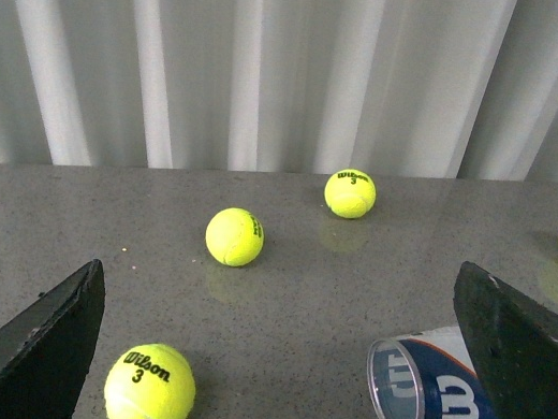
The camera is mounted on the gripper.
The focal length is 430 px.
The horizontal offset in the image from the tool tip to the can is 12 centimetres right.
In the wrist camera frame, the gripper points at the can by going down.
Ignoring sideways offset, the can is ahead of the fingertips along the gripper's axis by 10 centimetres.
